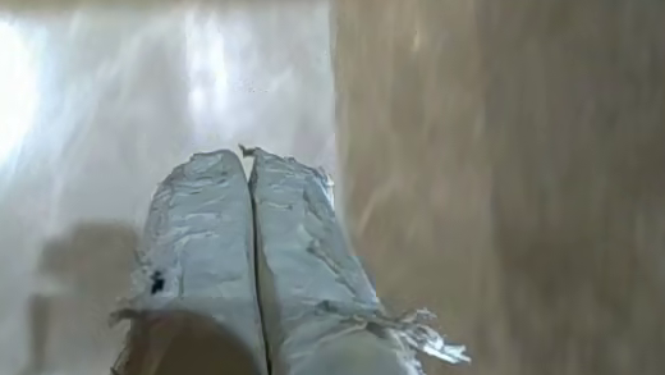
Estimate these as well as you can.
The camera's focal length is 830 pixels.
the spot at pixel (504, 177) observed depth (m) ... 0.485
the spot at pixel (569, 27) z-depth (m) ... 0.430
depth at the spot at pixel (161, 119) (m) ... 0.631
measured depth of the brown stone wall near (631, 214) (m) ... 0.408
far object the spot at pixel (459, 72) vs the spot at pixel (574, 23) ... spot at pixel (459, 72)
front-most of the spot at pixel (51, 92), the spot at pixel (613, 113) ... spot at pixel (613, 113)
